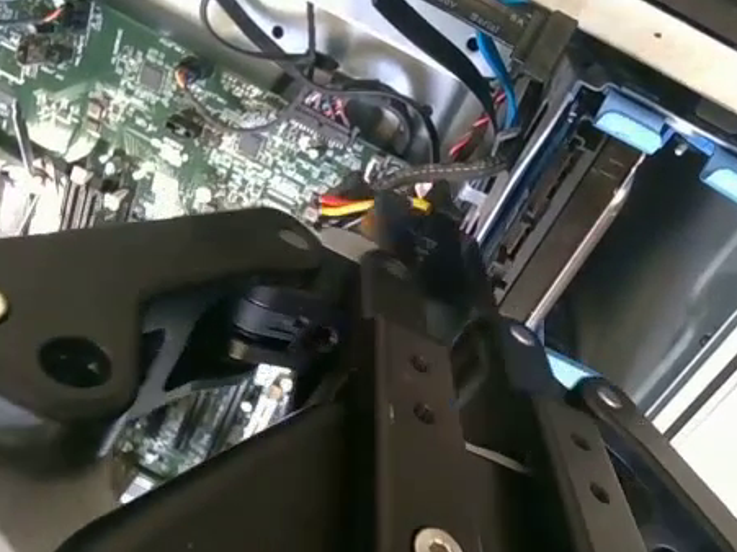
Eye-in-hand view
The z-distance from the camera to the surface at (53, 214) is 0.375 metres.
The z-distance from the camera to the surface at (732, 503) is 0.386 metres.
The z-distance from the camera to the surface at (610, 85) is 0.157 metres.
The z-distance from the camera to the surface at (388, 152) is 0.321 metres.
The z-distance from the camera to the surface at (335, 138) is 0.317 metres.
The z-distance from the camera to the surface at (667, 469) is 0.098 metres.
